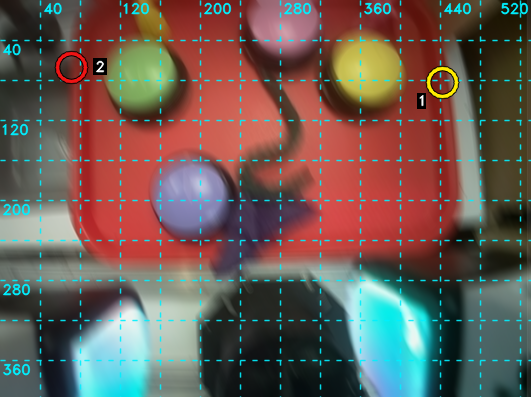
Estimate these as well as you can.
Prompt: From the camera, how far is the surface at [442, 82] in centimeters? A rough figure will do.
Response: 29

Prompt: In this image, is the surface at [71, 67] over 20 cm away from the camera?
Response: yep

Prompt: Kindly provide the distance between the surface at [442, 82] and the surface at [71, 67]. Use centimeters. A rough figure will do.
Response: 41

